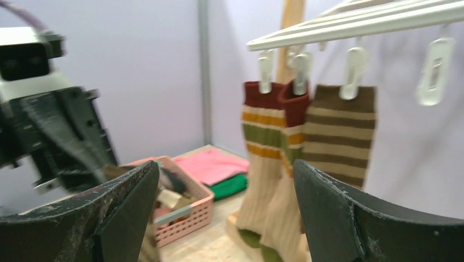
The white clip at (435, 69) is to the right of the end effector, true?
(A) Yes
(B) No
(A)
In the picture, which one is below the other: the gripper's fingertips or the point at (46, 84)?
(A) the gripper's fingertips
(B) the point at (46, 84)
(A)
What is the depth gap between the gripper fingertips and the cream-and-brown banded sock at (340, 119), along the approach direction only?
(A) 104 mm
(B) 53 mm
(A)
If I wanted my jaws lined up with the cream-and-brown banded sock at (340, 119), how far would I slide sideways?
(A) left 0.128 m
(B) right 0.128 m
(B)
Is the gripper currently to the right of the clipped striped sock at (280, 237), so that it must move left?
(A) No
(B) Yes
(A)
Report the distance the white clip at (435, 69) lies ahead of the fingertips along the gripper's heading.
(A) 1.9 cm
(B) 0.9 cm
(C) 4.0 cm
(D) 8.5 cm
(D)
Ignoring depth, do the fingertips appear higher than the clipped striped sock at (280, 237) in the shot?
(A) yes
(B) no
(A)
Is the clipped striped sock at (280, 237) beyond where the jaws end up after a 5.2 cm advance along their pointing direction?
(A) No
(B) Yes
(A)
